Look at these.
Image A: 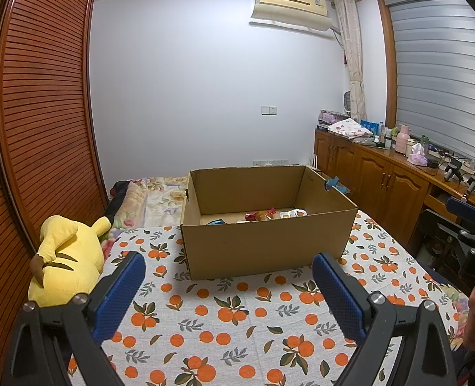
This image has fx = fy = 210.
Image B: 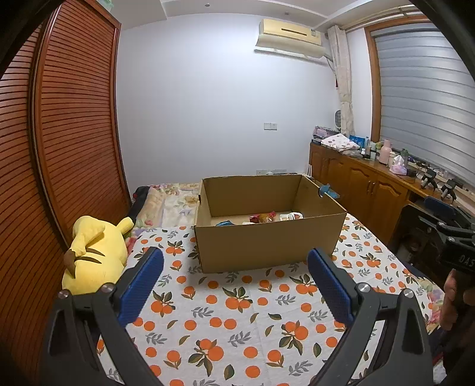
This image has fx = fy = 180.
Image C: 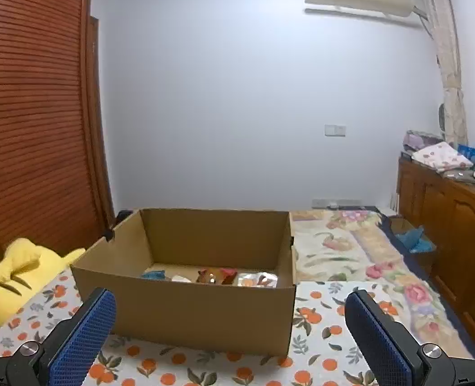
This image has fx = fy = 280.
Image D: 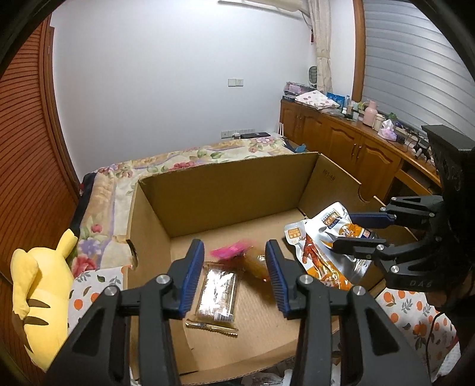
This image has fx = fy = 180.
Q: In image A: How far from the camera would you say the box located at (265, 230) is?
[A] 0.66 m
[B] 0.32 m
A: B
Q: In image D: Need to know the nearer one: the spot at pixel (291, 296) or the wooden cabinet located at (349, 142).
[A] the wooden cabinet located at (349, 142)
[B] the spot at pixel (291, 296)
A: B
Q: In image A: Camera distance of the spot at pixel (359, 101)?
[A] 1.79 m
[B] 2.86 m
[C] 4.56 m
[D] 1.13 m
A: A
